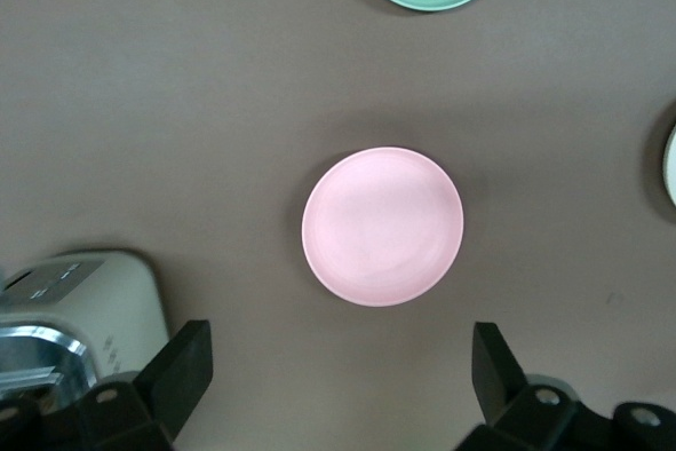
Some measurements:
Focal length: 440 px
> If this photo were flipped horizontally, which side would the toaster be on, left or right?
Right
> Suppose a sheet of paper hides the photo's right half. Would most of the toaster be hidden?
No
